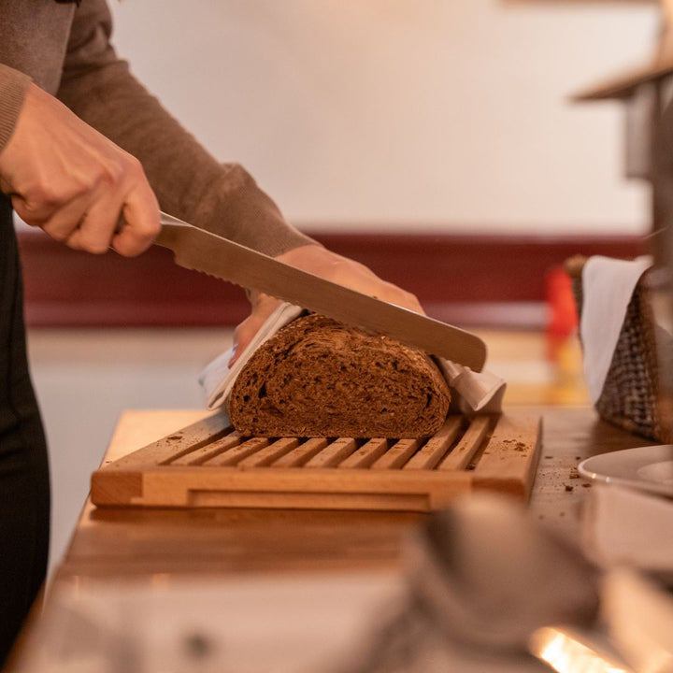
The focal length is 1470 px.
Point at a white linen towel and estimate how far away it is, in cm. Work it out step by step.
Location: (606, 313)
Opposite edges: (591, 399), (617, 259)
Size in pixels = sqrt((617 - 591)^2 + (399 - 259)^2) = 142 px
Physical size: about 9.7 cm
Depth = focal length * physical size / size in pixels = 1470 * 9.7 / 142 = 100.4 cm
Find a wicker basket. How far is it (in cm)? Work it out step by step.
Location: (631, 365)
Opposite edges: (584, 257), (650, 438)
Size in pixels = sqrt((650 - 584)^2 + (438 - 257)^2) = 193 px
Physical size: about 12.7 cm
Depth = focal length * physical size / size in pixels = 1470 * 12.7 / 193 = 96.7 cm
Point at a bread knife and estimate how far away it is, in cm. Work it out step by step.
Location: (315, 292)
Opposite edges: (158, 236), (483, 356)
Size in pixels = sqrt((483 - 158)^2 + (356 - 236)^2) = 346 px
Physical size: about 21.4 cm
Depth = focal length * physical size / size in pixels = 1470 * 21.4 / 346 = 90.9 cm
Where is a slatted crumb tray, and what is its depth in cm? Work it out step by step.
Location: (322, 468)
Opposite edges: (94, 479), (536, 457)
Size in pixels = sqrt((536 - 94)^2 + (479 - 457)^2) = 443 px
Physical size: about 24.7 cm
Depth = focal length * physical size / size in pixels = 1470 * 24.7 / 443 = 82.0 cm
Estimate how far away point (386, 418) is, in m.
0.932
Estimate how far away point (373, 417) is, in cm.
93.3
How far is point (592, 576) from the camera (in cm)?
62.9
